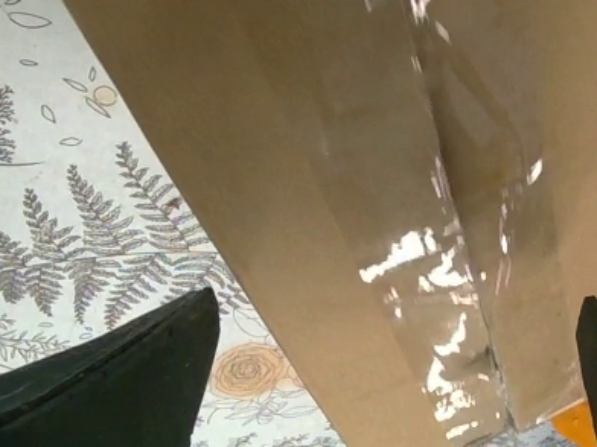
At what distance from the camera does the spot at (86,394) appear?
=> 99 millimeters
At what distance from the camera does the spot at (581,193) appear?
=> 145 millimeters
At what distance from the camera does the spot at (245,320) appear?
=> 314 millimeters
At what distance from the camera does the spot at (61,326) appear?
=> 292 millimeters
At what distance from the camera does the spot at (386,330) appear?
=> 157 millimeters
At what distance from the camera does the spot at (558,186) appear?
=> 141 millimeters
